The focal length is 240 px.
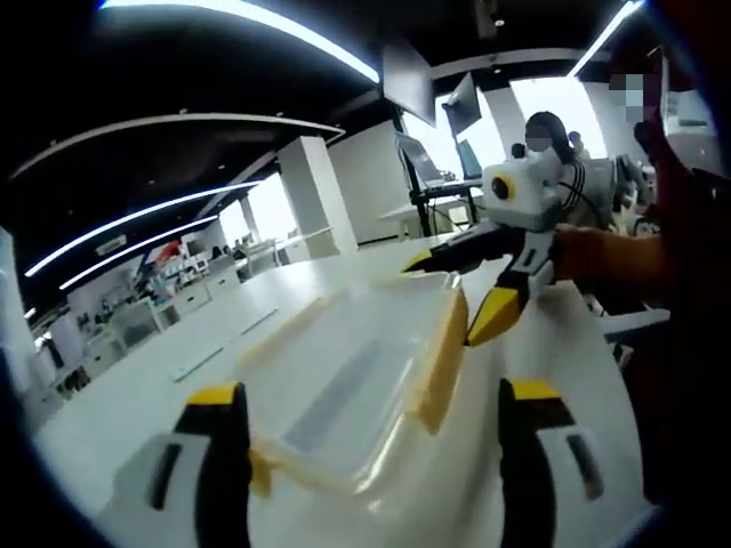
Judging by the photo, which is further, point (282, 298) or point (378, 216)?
point (378, 216)

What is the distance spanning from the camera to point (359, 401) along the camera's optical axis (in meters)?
0.204

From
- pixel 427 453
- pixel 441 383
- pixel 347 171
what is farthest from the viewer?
pixel 347 171

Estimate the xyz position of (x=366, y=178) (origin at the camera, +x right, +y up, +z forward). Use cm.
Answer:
(-9.1, 201.0, 485.2)

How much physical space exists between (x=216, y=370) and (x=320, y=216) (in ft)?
13.976

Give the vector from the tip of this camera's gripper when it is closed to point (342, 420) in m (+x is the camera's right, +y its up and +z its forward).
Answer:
(-0.022, -0.080, 0.059)

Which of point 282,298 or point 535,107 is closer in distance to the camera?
point 282,298

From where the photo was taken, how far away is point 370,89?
3246mm

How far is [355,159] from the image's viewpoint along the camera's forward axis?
15.726 ft

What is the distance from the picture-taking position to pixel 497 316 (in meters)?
0.149

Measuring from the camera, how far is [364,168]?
15.712 ft

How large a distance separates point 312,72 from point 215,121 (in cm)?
149.2

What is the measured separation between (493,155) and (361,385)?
4.739 meters

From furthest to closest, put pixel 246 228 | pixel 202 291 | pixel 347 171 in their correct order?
1. pixel 246 228
2. pixel 347 171
3. pixel 202 291

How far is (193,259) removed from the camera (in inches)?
169.55

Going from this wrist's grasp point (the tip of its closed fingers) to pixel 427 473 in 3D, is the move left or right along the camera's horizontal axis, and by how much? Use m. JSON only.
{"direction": "right", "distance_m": 0.040}

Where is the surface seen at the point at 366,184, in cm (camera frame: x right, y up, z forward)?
(-9.1, 189.2, 489.4)

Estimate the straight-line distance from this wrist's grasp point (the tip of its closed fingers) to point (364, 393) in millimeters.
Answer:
109

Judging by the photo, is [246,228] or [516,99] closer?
[516,99]

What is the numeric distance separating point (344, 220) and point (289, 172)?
149.0 cm

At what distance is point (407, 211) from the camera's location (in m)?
2.241

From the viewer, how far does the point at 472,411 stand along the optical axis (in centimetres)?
15.2

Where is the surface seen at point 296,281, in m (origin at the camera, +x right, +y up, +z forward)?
(-0.241, -0.027, 0.761)

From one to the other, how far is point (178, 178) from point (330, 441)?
5.012 meters

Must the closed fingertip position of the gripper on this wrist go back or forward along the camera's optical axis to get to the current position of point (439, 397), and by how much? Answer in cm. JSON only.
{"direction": "back", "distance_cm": 2.4}

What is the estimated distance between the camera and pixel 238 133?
2934 mm

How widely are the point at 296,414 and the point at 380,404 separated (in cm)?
8.6
